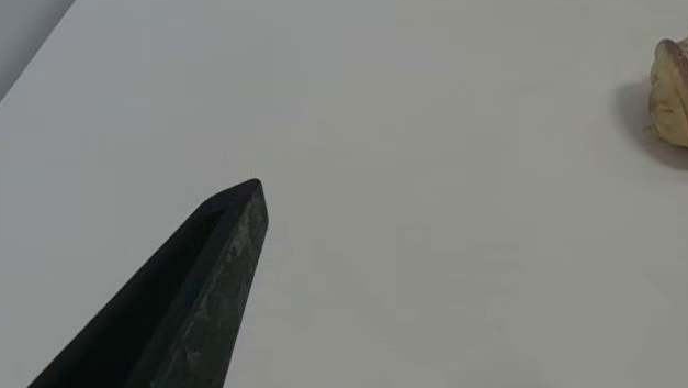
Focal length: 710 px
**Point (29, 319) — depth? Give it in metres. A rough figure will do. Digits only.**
0.29

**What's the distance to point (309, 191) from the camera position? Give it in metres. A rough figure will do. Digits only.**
0.31

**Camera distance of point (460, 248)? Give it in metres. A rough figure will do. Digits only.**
0.26

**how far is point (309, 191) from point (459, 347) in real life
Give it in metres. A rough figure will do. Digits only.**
0.11

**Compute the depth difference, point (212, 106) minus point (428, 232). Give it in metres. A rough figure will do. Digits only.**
0.10

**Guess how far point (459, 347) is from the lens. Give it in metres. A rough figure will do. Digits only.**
0.23

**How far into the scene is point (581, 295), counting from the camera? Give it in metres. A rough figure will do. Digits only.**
0.23

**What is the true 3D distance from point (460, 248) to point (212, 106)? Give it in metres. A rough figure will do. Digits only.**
0.17

